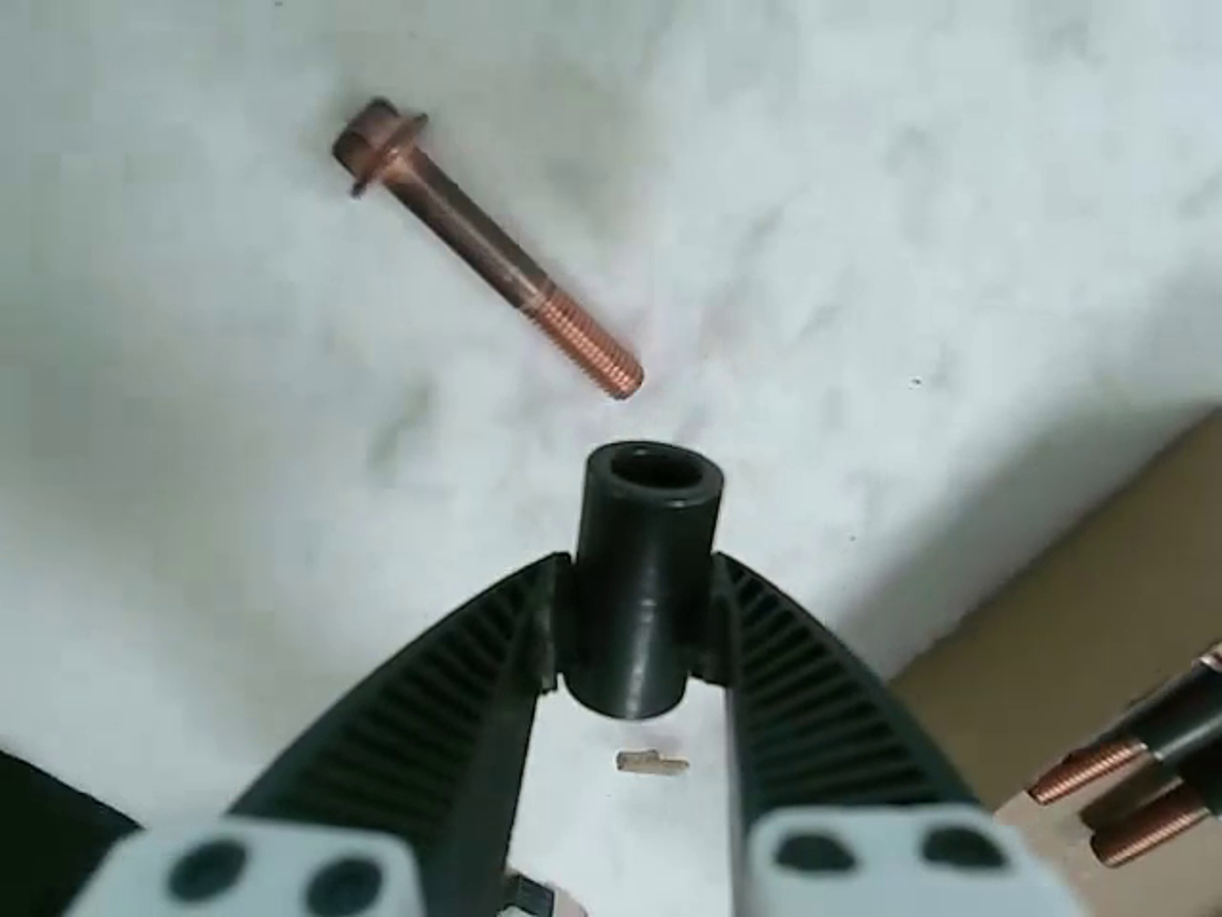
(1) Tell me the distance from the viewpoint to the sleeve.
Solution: 11.9 centimeters
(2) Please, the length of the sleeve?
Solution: 4.2 centimeters
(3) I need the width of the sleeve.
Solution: 1.9 centimeters
